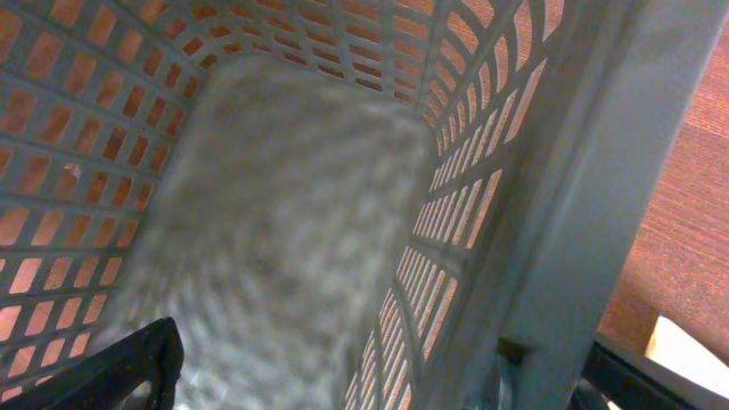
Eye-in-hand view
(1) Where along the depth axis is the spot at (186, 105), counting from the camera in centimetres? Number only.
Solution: 32.9
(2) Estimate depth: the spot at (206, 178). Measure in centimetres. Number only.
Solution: 34.0
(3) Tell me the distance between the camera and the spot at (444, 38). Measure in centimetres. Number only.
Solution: 20.2
